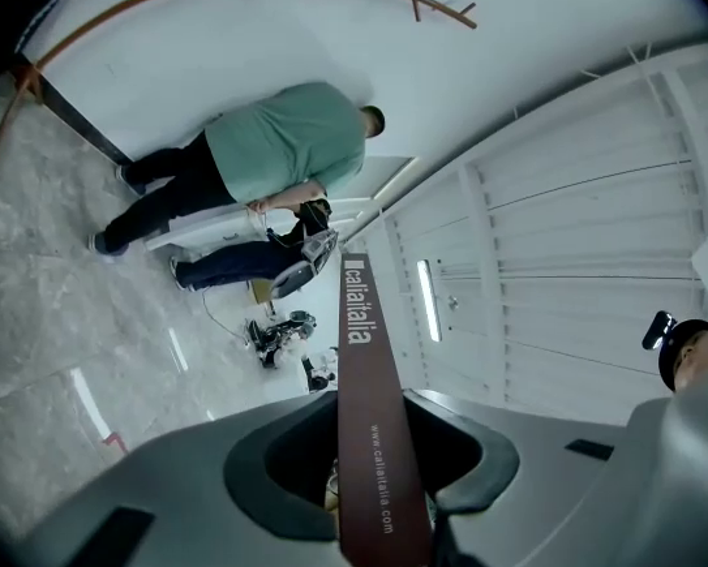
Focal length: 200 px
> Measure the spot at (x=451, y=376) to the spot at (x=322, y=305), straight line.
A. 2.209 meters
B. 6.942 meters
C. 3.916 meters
C. 3.916 meters
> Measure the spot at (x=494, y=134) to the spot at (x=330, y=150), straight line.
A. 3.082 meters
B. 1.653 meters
B. 1.653 meters
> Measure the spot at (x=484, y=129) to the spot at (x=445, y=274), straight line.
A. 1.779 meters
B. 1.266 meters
A. 1.779 meters
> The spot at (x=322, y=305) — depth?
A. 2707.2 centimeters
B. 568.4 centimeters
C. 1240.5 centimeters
B. 568.4 centimeters
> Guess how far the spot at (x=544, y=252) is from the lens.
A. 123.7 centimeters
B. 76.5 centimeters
A. 123.7 centimeters
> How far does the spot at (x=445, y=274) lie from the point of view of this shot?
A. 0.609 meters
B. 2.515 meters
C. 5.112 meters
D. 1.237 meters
B. 2.515 meters
